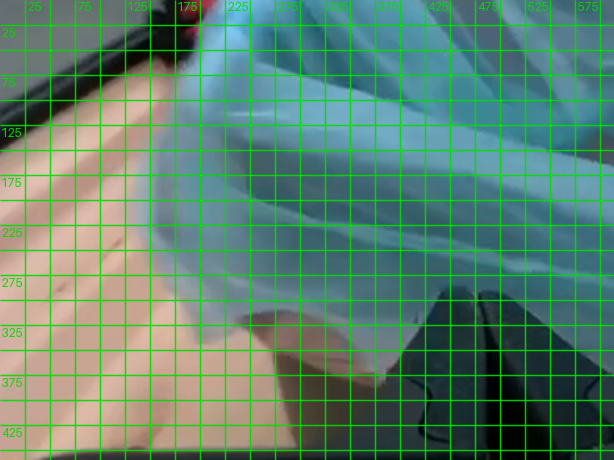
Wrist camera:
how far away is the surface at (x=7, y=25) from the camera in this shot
Its depth is about 2290 mm.
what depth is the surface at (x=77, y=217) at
Roughly 462 mm from the viewpoint.
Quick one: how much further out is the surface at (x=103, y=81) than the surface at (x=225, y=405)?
That's about 232 mm.
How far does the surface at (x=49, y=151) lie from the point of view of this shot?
Around 515 mm.
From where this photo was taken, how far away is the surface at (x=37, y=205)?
It's about 469 mm away.
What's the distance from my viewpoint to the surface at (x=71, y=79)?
563 mm, roughly.
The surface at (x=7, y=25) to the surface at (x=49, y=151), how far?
2033 mm
